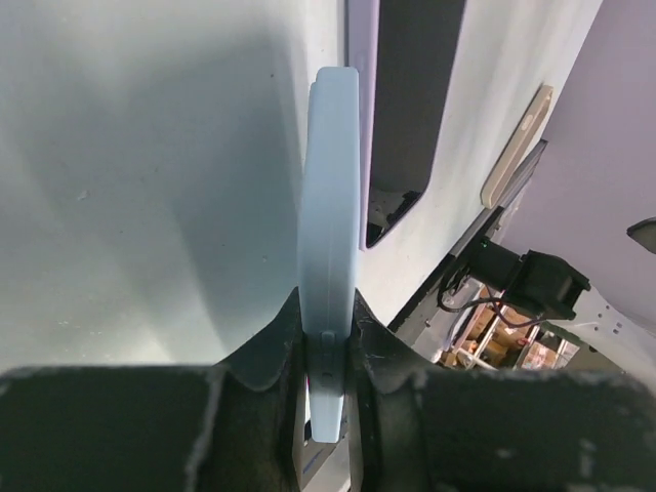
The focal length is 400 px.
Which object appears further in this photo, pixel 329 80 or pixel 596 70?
pixel 596 70

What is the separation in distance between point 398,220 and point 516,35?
0.596 ft

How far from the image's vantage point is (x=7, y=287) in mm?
90

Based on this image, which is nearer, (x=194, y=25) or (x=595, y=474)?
(x=595, y=474)

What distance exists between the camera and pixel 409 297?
443 millimetres

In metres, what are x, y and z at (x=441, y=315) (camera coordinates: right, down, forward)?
(0.191, 0.115, 0.698)

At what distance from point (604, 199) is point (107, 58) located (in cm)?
87.7

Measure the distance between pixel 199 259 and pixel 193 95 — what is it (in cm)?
5.6

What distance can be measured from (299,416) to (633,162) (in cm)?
81.4

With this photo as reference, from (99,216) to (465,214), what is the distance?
1.424ft

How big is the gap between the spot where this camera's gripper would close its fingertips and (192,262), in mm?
49

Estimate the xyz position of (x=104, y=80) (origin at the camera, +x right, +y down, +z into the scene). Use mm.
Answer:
(-49, -37, 86)

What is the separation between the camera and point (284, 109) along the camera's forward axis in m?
0.136

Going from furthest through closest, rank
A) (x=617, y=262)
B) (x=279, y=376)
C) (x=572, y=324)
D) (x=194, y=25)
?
(x=617, y=262), (x=572, y=324), (x=194, y=25), (x=279, y=376)

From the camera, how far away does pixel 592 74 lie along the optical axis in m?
0.637

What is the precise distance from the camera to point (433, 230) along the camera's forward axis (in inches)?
15.00

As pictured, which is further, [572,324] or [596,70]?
[596,70]

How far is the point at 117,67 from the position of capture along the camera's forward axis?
3.42 inches

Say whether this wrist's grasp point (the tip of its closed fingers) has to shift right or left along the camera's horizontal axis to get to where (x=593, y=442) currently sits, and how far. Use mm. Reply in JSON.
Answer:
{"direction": "right", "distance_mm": 22}

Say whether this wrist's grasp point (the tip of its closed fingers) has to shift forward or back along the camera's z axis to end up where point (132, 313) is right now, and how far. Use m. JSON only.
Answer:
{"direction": "back", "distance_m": 0.025}

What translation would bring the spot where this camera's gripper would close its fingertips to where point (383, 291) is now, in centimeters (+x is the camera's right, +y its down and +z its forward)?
(4.7, 1.9, 19.6)

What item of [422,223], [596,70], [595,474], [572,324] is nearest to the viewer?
[595,474]

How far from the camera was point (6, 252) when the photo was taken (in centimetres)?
8.7

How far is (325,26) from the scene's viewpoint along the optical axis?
13.2 centimetres

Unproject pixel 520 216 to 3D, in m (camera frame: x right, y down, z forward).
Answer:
(0.421, -0.072, 0.891)

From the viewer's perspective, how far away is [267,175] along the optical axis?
145mm

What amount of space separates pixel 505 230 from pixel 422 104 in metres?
0.804
